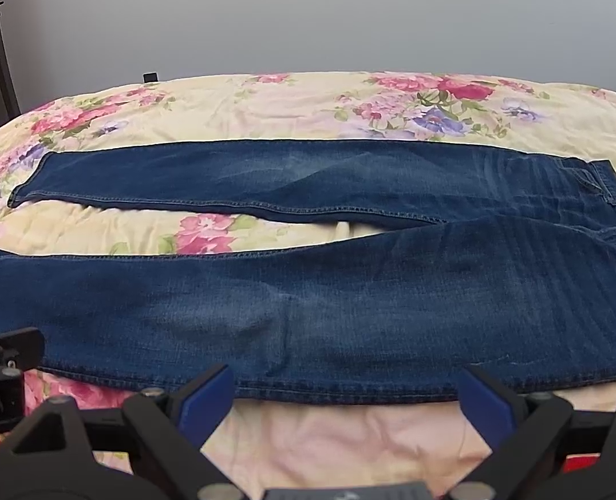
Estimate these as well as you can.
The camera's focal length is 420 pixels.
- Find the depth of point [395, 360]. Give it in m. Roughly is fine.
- 0.37 meters.
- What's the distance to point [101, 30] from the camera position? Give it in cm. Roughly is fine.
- 206 centimeters.
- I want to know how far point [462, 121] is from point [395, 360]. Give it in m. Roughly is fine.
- 0.57 meters.
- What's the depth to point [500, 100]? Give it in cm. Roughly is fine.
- 80 centimeters.
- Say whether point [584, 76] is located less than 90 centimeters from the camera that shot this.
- No.
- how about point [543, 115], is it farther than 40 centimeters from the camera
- Yes.
